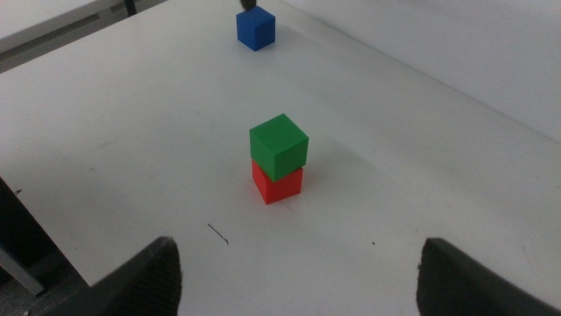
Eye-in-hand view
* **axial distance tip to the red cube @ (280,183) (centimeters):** 35.4
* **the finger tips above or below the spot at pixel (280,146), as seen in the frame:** below
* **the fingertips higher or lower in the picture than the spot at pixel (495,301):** higher
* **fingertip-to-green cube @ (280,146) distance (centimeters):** 32.8
